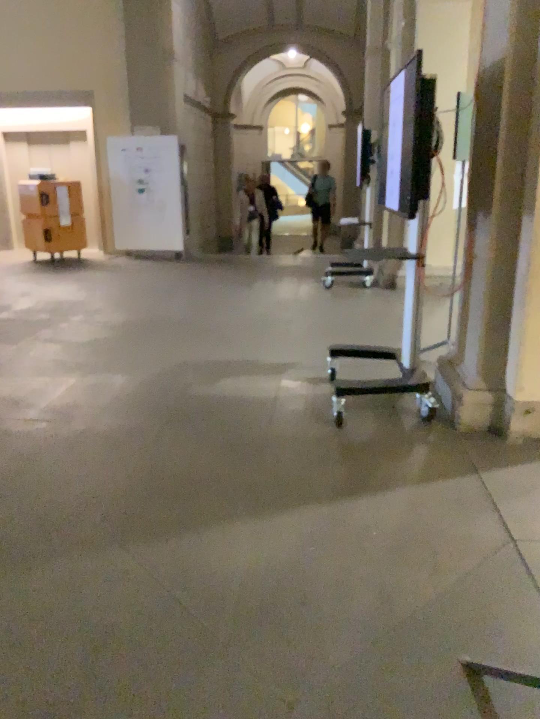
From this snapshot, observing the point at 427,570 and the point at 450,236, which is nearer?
the point at 427,570

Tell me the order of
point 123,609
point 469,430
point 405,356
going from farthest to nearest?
point 405,356
point 469,430
point 123,609

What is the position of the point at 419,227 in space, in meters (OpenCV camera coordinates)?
(0.83, -0.68, 3.33)

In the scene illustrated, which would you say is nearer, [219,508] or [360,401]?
[219,508]

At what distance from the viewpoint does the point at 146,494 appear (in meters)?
2.64

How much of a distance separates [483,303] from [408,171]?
2.73 ft

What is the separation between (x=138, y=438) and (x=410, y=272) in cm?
179

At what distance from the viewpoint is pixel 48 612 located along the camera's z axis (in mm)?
1921

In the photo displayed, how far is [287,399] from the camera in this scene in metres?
3.76

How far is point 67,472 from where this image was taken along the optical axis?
2.85 metres

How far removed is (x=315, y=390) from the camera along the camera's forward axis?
153 inches

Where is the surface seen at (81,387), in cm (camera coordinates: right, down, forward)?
(-123, 24, 397)

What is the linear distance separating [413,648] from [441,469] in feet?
3.94

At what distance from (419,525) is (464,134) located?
222cm

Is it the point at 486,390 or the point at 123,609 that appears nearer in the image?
the point at 123,609

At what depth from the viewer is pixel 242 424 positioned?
3387mm

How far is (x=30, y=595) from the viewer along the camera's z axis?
1999mm

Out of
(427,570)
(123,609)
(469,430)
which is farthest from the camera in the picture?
(469,430)

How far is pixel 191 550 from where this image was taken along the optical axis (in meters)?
2.24

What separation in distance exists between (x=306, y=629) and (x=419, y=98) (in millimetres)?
2239

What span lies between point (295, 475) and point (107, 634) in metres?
1.20

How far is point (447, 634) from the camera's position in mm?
1813

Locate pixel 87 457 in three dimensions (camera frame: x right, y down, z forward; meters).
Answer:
(-0.90, 0.52, 2.99)
